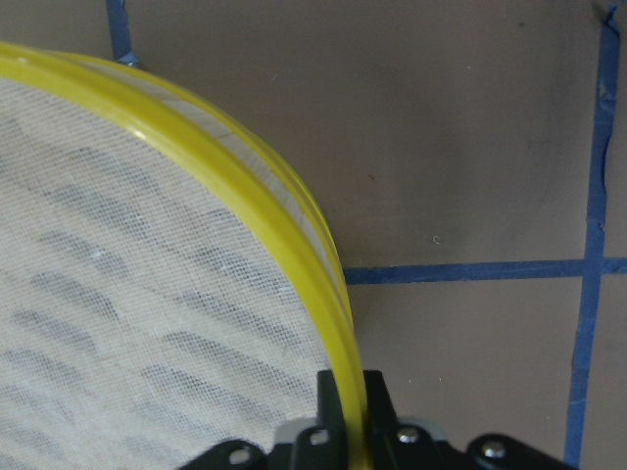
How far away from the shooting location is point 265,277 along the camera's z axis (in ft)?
0.47

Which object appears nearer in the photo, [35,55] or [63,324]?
[35,55]

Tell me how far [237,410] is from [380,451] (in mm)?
62

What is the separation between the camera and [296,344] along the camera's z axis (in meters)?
0.15

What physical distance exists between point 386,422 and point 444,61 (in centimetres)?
17.7

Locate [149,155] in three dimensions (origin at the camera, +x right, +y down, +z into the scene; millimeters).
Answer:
(-49, -24, 134)

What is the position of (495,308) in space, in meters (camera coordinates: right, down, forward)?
(0.101, 0.042, 0.257)

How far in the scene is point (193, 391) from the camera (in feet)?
0.52

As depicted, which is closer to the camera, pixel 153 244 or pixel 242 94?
pixel 153 244

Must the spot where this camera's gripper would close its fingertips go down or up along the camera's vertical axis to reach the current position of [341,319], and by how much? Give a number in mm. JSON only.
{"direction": "up", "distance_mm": 37}

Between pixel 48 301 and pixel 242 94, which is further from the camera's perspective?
pixel 242 94

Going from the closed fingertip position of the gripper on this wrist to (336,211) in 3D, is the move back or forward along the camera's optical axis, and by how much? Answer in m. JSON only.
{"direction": "forward", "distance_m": 0.087}

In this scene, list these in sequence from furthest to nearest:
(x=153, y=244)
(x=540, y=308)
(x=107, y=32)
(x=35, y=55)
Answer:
1. (x=540, y=308)
2. (x=107, y=32)
3. (x=153, y=244)
4. (x=35, y=55)

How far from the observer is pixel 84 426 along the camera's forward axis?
16.6cm

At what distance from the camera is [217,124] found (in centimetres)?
11.5

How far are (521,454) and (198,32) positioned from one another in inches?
8.77

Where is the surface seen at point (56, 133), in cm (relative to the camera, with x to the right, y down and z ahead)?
(-7.6, -3.0, 13.3)

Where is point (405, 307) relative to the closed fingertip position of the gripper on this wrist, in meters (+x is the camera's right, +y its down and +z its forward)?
(0.039, -0.016, 0.099)

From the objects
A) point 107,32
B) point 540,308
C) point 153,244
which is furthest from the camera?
point 540,308

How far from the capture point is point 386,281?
255mm

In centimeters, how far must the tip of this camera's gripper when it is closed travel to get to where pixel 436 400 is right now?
13.4

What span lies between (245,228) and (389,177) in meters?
0.12

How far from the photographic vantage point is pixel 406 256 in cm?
25.1

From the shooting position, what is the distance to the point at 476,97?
22.9cm

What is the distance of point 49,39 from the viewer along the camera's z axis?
0.761 feet

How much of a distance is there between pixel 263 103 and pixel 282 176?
122 millimetres

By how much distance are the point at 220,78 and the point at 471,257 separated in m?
0.16
